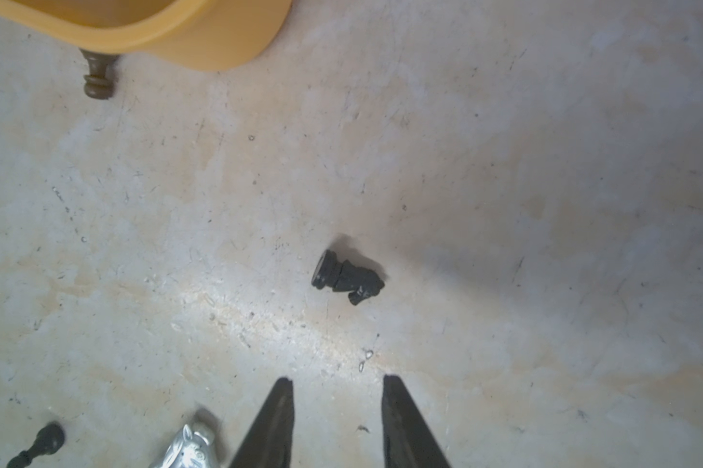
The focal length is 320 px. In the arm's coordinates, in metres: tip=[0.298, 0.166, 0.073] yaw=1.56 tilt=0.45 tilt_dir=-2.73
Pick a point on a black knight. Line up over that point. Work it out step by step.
Black knight: at (347, 275)
Where the gripper would land: (365, 301)
Gap right in the picture ≈ -0.007 m
Gap up in the picture ≈ 0.014 m
Picture right, in the arm's axes = (cos(yaw), sin(yaw)) = (cos(1.56), sin(1.56)) = (0.011, 1.000)
Picture up, in the arm's axes = (-sin(yaw), cos(yaw)) = (-1.000, 0.011)
Move = gap right * picture right + gap up * picture up = -0.007 * (0.011, 1.000) + 0.014 * (-1.000, 0.011) = (-0.014, -0.007) m
New position = tip + move = (0.298, 0.166) + (-0.014, -0.007) = (0.284, 0.159) m
Length of the move = sqrt((-0.014)^2 + (-0.007)^2) = 0.016 m
Already lined up (within 0.02 m)? 0.016 < 0.02, so yes
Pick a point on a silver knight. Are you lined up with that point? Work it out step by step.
Silver knight: at (185, 449)
Where the gripper would land: (365, 301)
Gap right in the picture ≈ -0.090 m
Gap up in the picture ≈ -0.076 m
Picture right, in the arm's axes = (cos(yaw), sin(yaw)) = (cos(1.56), sin(1.56)) = (0.011, 1.000)
Picture up, in the arm's axes = (-sin(yaw), cos(yaw)) = (-1.000, 0.011)
Move = gap right * picture right + gap up * picture up = -0.090 * (0.011, 1.000) + (-0.076) * (-1.000, 0.011) = (0.075, -0.091) m
New position = tip + move = (0.298, 0.166) + (0.075, -0.091) = (0.373, 0.075) m
Length of the move = sqrt(0.075^2 + (-0.091)^2) = 0.118 m
Lined up (within 0.02 m)? 0.118 >= 0.02, so no
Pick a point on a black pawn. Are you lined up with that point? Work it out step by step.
Black pawn: at (38, 444)
Where the gripper would land: (365, 301)
Gap right in the picture ≈ -0.186 m
Gap up in the picture ≈ -0.090 m
Picture right, in the arm's axes = (cos(yaw), sin(yaw)) = (cos(1.56), sin(1.56)) = (0.011, 1.000)
Picture up, in the arm's axes = (-sin(yaw), cos(yaw)) = (-1.000, 0.011)
Move = gap right * picture right + gap up * picture up = -0.186 * (0.011, 1.000) + (-0.090) * (-1.000, 0.011) = (0.088, -0.187) m
New position = tip + move = (0.298, 0.166) + (0.088, -0.187) = (0.386, -0.021) m
Length of the move = sqrt(0.088^2 + (-0.187)^2) = 0.207 m
Lined up (within 0.02 m)? 0.207 >= 0.02, so no
